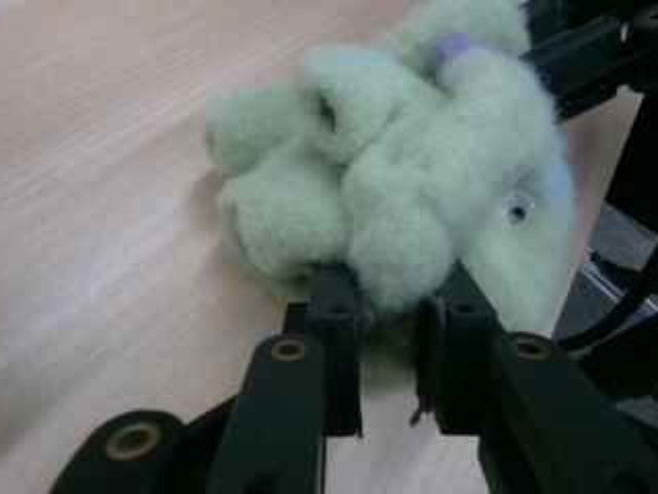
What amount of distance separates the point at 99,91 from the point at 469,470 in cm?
14.7

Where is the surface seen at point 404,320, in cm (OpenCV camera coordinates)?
(1.5, 1.4, 8.7)

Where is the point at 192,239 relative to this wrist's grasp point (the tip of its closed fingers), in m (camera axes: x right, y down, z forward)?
(-0.050, -0.009, 0.006)

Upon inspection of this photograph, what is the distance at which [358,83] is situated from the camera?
0.282ft

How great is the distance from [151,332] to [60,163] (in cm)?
4.9

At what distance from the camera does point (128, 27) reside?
0.461 feet

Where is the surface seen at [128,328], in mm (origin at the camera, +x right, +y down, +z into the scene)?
(-46, 19, 104)

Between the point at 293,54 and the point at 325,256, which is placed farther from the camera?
the point at 293,54

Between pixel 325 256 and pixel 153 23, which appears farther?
pixel 153 23

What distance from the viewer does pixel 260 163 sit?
103 millimetres

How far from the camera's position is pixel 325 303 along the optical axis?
7.8cm

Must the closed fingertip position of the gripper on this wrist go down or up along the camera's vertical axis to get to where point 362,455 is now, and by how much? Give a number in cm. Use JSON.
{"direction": "down", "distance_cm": 4.5}

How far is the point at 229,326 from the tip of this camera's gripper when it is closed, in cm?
4.1

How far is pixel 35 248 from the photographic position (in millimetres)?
104

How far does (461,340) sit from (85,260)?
0.088 meters

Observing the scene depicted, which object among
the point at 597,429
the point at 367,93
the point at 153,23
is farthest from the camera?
the point at 153,23

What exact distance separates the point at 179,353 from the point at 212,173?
0.169 feet

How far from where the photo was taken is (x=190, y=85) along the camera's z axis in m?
0.140

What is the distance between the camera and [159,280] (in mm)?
111

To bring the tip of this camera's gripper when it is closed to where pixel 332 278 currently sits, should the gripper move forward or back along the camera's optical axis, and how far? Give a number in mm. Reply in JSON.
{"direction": "back", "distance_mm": 28}

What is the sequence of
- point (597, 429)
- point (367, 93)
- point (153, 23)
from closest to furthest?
point (597, 429) → point (367, 93) → point (153, 23)

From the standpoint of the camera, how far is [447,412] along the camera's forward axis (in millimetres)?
74

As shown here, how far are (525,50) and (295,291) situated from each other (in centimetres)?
9.3

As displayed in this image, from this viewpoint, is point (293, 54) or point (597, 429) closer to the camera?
point (597, 429)

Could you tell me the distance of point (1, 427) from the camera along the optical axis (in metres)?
0.089

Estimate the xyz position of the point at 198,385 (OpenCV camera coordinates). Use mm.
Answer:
(-30, 32, 105)

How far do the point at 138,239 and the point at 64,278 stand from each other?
0.019 meters
